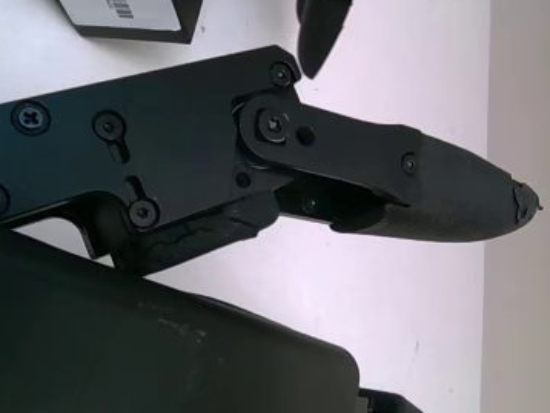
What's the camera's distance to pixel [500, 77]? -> 74.5 centimetres
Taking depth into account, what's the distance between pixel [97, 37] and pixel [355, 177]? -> 17.2 centimetres
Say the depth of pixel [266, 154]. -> 8.6 centimetres
